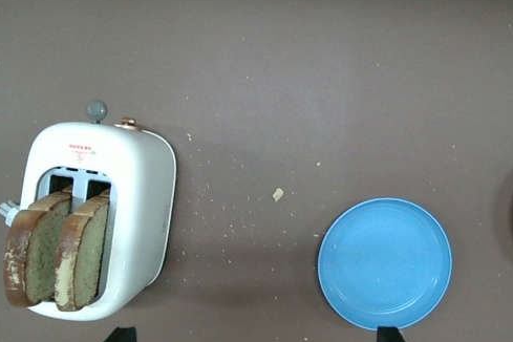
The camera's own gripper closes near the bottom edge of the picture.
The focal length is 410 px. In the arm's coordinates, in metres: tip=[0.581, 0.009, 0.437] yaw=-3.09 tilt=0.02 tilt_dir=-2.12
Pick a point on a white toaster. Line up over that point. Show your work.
White toaster: at (92, 156)
Where the gripper would land: (274, 200)
Gap right in the image ≈ -0.194 m
Gap up in the image ≈ 0.072 m
Image right, in the arm's axes = (cos(yaw), sin(yaw)) = (cos(-3.09), sin(-3.09)) = (-0.999, -0.052)
Image up, in the arm's axes = (-sin(yaw), cos(yaw)) = (0.052, -0.999)
Move = gap right · image right + gap up · image up = -0.194 · (-0.999, -0.052) + 0.072 · (0.052, -0.999) = (0.198, -0.062) m
New position = tip + move = (0.581, 0.009) + (0.198, -0.062) = (0.779, -0.053) m
Length of the move = √(0.198² + (-0.062)²) = 0.207 m
Lined up before moving (within 0.02 m)? 0.207 ≥ 0.02, so no
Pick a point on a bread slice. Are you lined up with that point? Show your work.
Bread slice: at (34, 234)
Where the gripper would land: (274, 200)
Gap right in the image ≈ -0.225 m
Gap up in the image ≈ 0.000 m
Image right, in the arm's axes = (cos(yaw), sin(yaw)) = (cos(-3.09), sin(-3.09)) = (-0.999, -0.052)
Image up, in the arm's axes = (-sin(yaw), cos(yaw)) = (0.052, -0.999)
Move = gap right · image right + gap up · image up = -0.225 · (-0.999, -0.052) + 0.000 · (0.052, -0.999) = (0.225, 0.012) m
New position = tip + move = (0.581, 0.009) + (0.225, 0.012) = (0.806, 0.021) m
Length of the move = √(0.225² + 0.012²) = 0.225 m
Lined up (within 0.02 m)? 0.225 ≥ 0.02, so no
